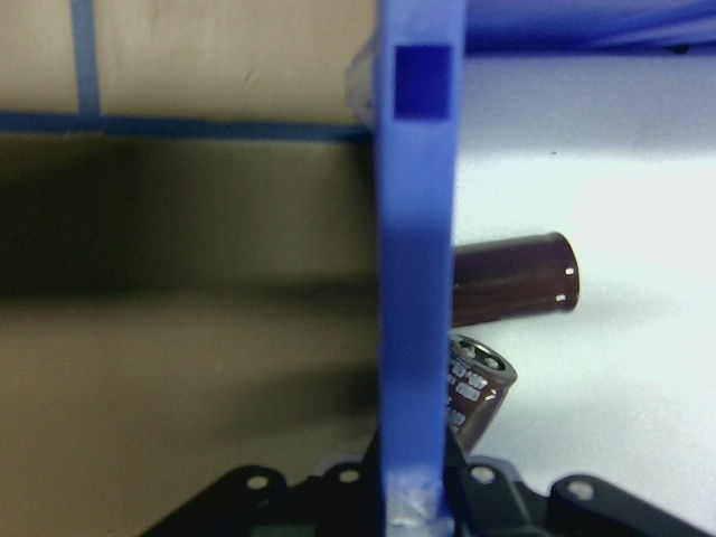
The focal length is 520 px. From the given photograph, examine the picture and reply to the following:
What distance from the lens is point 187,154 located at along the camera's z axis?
10.41 inches

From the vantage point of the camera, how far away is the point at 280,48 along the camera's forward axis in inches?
10.28

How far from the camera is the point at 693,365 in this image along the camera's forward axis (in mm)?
351

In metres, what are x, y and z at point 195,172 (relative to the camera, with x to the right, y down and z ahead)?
(-0.086, -0.050, 0.267)

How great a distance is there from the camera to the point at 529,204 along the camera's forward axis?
0.984ft

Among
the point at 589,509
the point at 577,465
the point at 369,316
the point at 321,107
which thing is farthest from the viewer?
the point at 577,465

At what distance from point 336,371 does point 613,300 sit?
18.0cm

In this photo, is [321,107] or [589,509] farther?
[321,107]

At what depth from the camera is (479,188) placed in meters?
0.292

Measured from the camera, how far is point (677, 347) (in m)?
0.345

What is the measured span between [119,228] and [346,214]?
118 millimetres

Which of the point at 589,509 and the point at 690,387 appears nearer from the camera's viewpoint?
the point at 589,509

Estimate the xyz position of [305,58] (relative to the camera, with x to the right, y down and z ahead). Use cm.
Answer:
(-2.9, -10.8, 26.5)

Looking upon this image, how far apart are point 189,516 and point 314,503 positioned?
24 millimetres

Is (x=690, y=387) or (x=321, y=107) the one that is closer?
(x=321, y=107)

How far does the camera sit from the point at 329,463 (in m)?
0.119

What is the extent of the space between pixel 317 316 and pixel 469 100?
14.7 centimetres

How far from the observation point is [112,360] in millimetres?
282

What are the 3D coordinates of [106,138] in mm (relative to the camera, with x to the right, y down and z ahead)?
(-126, -64, 255)

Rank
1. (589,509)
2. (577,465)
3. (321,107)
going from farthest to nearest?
1. (577,465)
2. (321,107)
3. (589,509)

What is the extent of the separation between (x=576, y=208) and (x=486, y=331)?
9.0 cm

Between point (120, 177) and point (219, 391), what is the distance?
0.129m

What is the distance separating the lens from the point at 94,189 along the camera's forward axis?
0.258 meters
